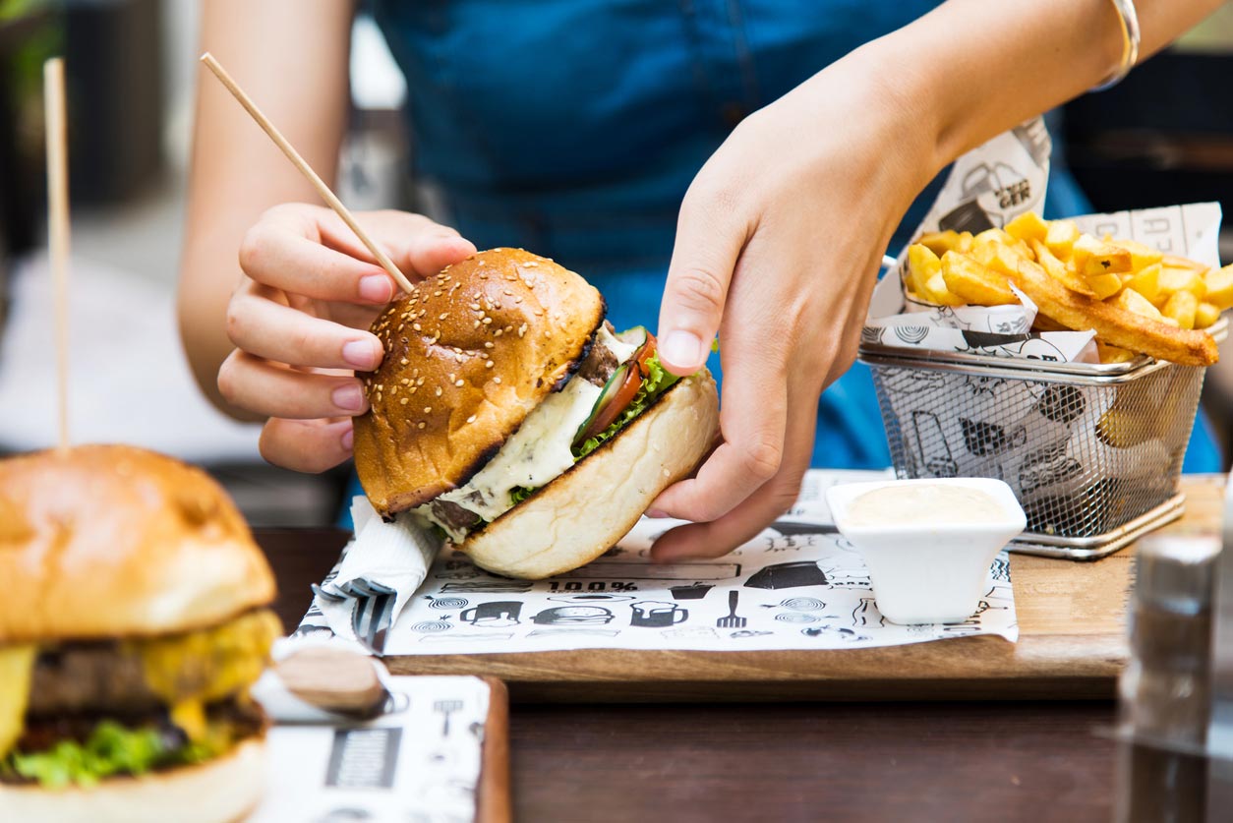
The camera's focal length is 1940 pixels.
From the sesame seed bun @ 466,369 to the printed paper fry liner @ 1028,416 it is 0.20 metres.
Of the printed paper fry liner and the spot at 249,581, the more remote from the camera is the printed paper fry liner.
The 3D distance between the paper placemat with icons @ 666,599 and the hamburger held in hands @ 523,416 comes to 0.08 metres.
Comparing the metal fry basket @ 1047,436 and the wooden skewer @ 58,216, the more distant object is the metal fry basket.
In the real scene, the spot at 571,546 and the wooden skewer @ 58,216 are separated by 0.21 metres, point to point.
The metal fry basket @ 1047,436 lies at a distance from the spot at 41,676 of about 0.36 metres.
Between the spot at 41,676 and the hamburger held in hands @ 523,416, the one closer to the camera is the spot at 41,676.
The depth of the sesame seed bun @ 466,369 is 0.65 metres.
